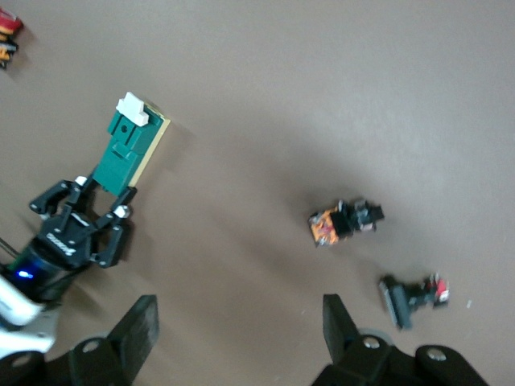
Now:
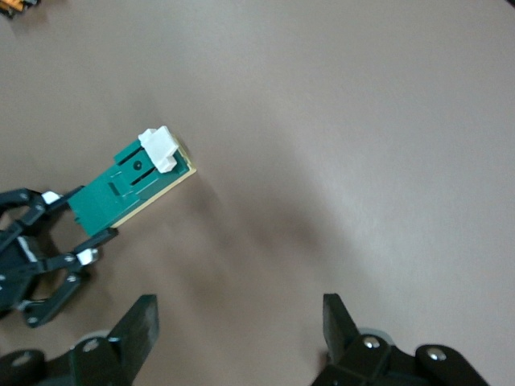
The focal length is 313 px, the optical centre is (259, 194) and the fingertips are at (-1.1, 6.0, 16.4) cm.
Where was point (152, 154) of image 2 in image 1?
[129, 116]
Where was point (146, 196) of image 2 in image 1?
[141, 151]
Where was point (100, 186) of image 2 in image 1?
[108, 157]
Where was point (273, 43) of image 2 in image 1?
out of view
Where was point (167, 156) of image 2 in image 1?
[139, 112]
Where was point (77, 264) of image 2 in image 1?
[117, 218]
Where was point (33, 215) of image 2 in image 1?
[75, 196]
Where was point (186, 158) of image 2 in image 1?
[158, 113]
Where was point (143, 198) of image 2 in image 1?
[140, 153]
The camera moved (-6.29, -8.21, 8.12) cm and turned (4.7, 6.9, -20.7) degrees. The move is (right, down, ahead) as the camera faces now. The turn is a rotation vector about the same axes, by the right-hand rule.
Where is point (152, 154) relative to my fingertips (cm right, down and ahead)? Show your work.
In image 1: (129, 116)
Lens distortion: small
Without the rotation = (129, 116) rotated by (-4.7, -6.9, 20.7) degrees = (120, 90)
Parallax in y = 90 - 154 = -64 px
Pixels from centre = 90 - 194 = -104 px
Depth = (focal length · move down - pixels from centre · move ahead) / parallax = (313 · (-8.21) - (-104) · 8.12) / (-64) = (-2569.73 - (-844.48)) / (-64) = -1725.25 / (-64) = 27.0 cm
Right of the camera = (x - centre x) · depth / focal length = (152 - 259) · 27.0 / 313 = -9.2 cm
Down from the camera = (y - centre y) · depth / focal length = (154 - 194) · 27.0 / 313 = -3.5 cm
From the fingertips = (right, down, depth) - fingertips = (-9.2, -3.5, 27.0) - (-1.1, 6.0, 16.4) = (-8.1, -9.5, 10.6) cm
Between the fingers? no
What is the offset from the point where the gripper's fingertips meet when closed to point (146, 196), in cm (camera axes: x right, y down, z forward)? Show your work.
In image 1: (141, 151)
Lens distortion: small
Without the rotation = (141, 151) rotated by (-4.7, -6.9, 20.7) degrees = (118, 128)
Parallax in y = 128 - 196 = -68 px
Pixels from centre = 128 - 194 = -66 px
Depth = (focal length · move down - pixels from centre · move ahead) / parallax = (313 · (-8.21) - (-66) · 8.12) / (-68) = (-2569.73 - (-535.92)) / (-68) = -2033.81 / (-68) = 29.9 cm
Right of the camera = (x - centre x) · depth / focal length = (146 - 259) · 29.9 / 313 = -10.8 cm
Down from the camera = (y - centre y) · depth / focal length = (196 - 194) · 29.9 / 313 = 0.2 cm
From the fingertips = (right, down, depth) - fingertips = (-10.8, 0.2, 29.9) - (-1.1, 6.0, 16.4) = (-9.7, -5.8, 13.5) cm
Between the fingers? no
